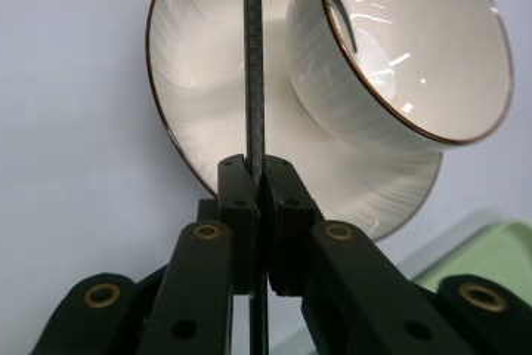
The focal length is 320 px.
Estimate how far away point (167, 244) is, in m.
0.157
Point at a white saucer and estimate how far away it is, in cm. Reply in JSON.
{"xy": [203, 111], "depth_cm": 17.0}
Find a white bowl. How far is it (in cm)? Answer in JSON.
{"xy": [417, 67], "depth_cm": 18.6}
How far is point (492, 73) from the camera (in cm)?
16.2
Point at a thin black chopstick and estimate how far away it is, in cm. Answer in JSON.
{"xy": [254, 89], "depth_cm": 9.8}
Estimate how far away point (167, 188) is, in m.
0.162
